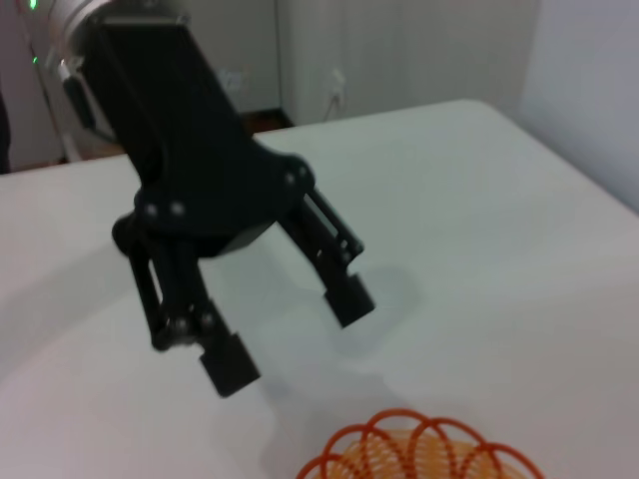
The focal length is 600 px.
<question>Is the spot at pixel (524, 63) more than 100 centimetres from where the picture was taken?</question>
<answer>no</answer>
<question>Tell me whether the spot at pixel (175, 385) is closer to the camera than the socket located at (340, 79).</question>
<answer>yes</answer>
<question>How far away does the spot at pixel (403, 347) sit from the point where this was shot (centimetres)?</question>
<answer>42.4</answer>
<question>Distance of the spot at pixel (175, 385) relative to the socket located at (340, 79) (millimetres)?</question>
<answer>1096</answer>
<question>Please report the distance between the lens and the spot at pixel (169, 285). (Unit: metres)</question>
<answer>0.228</answer>
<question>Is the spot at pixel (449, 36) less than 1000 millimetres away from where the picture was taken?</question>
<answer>yes</answer>
